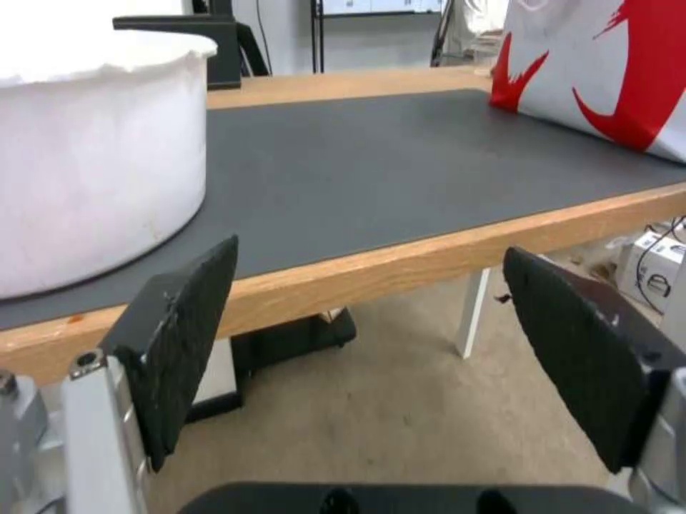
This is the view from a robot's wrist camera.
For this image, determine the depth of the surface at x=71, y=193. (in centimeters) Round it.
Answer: About 18 cm.
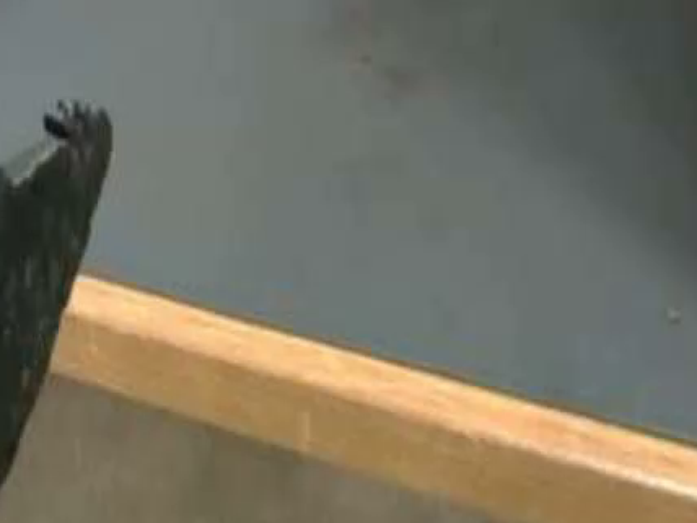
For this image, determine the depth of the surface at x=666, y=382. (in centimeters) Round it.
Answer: About 22 cm.
